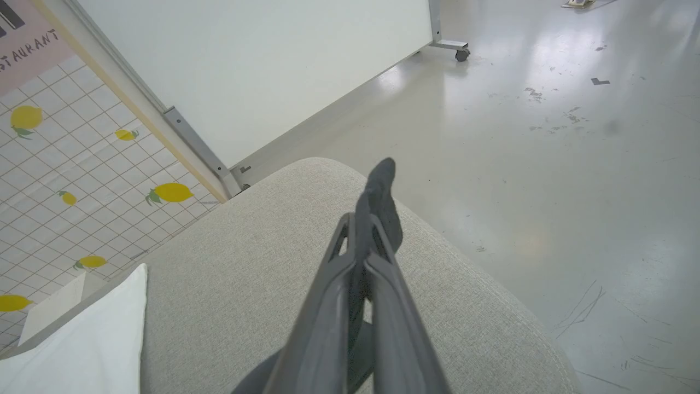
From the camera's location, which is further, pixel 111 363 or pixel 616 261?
pixel 616 261

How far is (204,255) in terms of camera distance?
38.7cm

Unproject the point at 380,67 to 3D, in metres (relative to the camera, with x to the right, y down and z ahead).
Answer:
(0.139, -0.578, 1.208)

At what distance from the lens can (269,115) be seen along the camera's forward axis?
3.478 feet

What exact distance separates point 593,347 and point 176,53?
1.267 meters

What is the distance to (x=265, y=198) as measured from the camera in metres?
0.443

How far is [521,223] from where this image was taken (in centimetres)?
72.4

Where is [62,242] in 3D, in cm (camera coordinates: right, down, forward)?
(-84.7, 13.5, 75.2)

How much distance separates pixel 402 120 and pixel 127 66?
0.958 metres

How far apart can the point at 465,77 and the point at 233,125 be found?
3.346 ft

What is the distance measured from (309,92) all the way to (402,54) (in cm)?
48.3

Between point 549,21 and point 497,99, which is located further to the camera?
point 549,21

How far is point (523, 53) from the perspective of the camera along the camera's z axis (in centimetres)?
119.4

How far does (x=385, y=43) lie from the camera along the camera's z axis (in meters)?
1.156

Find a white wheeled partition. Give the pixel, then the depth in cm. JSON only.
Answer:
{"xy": [273, 65], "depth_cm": 97.2}

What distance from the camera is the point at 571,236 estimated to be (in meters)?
0.665

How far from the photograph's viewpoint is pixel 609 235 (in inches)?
24.91

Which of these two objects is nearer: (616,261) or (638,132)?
(616,261)
